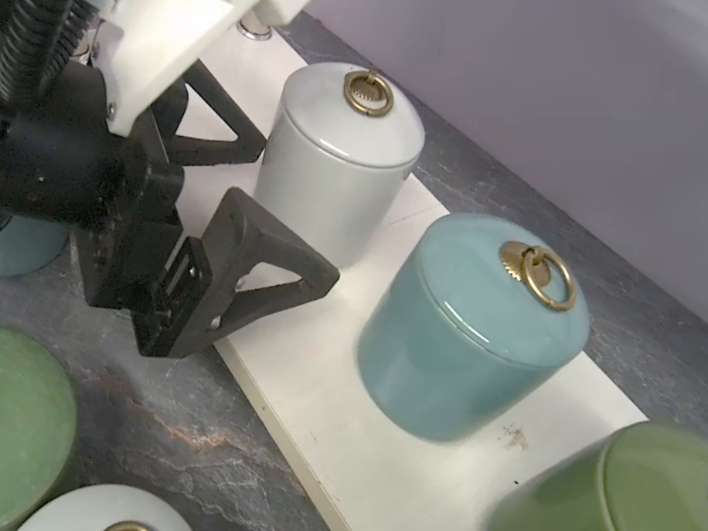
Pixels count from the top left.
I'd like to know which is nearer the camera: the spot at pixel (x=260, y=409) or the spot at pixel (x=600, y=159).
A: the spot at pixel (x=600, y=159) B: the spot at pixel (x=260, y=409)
B
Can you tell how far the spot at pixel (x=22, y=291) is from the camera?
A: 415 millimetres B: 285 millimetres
B
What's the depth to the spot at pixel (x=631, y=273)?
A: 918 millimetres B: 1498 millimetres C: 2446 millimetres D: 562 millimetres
D
